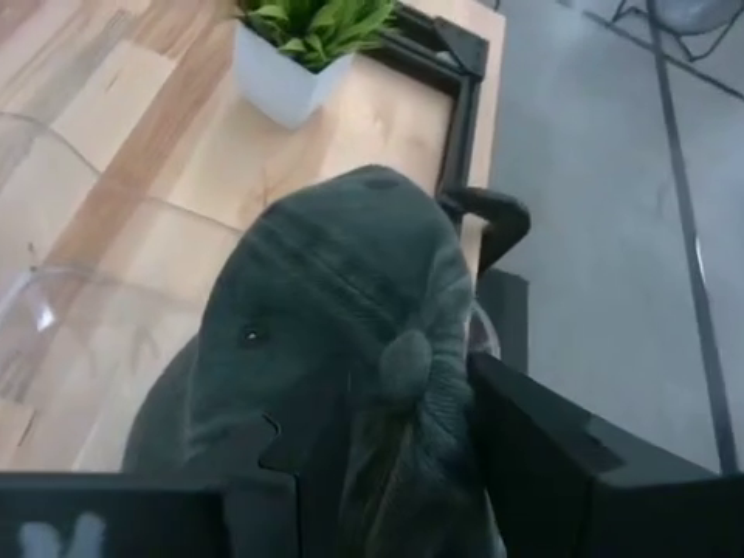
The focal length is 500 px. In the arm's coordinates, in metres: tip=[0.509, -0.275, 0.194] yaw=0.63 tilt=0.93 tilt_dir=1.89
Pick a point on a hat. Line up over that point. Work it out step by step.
Hat: at (344, 289)
Spot straight below the gripper: (409, 366)
Error right in the image: about -0.015 m
Error up in the image: about 0.017 m
Image right, in the arm's axes = (cos(yaw), sin(yaw)) = (cos(0.63), sin(0.63)) = (0.808, 0.589)
Image up, in the arm's axes = (-sin(yaw), cos(yaw)) = (-0.589, 0.808)
Move = error right * image right + error up * image up = -0.015 * (0.808, 0.589) + 0.017 * (-0.589, 0.808) = (-0.022, 0.005) m
Goal = tip + move = (0.509, -0.275) + (-0.022, 0.005) = (0.487, -0.270) m
Distance to move = sqrt((-0.022)^2 + 0.005^2) = 0.023 m
Already lined up (within 0.02 m)? 0.023 >= 0.02, so no
